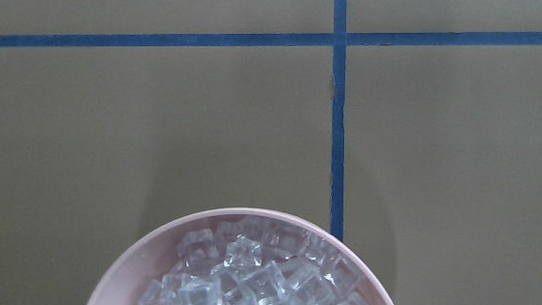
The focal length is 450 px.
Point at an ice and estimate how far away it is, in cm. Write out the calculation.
Position in the image: (265, 283)
Edge pixels: (258, 270), (275, 302)
Span in pixels = sqrt((275 - 258)^2 + (302 - 270)^2) = 36 px
Real span: about 2.4 cm
Depth = focal length * real span / span in pixels = 450 * 2.4 / 36 = 30.0 cm
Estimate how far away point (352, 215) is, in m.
0.350
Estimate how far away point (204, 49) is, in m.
0.365
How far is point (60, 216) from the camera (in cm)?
37.0
